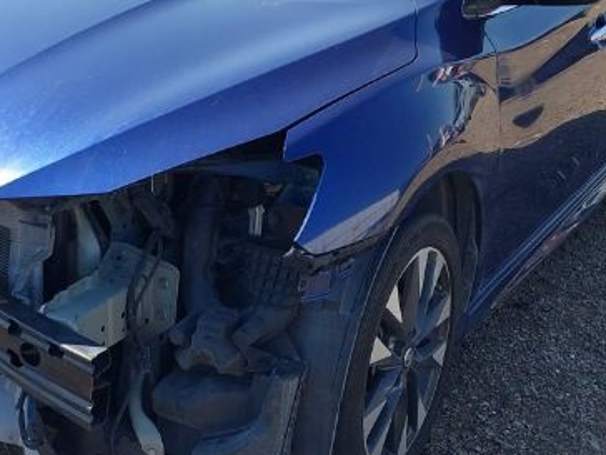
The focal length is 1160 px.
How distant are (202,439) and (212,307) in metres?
0.29

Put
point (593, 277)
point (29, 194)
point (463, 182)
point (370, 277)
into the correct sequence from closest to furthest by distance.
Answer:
point (29, 194), point (370, 277), point (463, 182), point (593, 277)

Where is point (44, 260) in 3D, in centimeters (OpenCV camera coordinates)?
(-58, 8, 257)

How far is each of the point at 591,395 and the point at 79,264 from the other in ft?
6.39

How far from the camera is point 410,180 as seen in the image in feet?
8.96

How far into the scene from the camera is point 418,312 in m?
3.06

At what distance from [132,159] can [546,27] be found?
1.70 metres

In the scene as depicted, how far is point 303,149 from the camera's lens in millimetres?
2516

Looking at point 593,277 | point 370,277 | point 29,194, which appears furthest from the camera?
point 593,277

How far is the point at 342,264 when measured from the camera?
261 centimetres

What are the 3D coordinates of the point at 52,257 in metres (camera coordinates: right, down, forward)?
(-0.57, 0.07, 2.60)

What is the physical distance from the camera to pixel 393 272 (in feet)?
9.11

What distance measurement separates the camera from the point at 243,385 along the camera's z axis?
2.59m

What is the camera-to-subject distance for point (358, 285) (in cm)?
267

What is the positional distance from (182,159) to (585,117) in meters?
2.13

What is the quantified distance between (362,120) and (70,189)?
728 mm

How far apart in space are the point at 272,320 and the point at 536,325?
77.4 inches

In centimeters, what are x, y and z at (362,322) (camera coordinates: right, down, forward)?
(13, 22, 268)

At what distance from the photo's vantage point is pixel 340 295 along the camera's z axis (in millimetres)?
2630

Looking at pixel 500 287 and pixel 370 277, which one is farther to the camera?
pixel 500 287

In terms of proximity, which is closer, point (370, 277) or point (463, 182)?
point (370, 277)

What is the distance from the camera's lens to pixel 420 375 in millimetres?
3125

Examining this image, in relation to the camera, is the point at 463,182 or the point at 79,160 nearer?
the point at 79,160
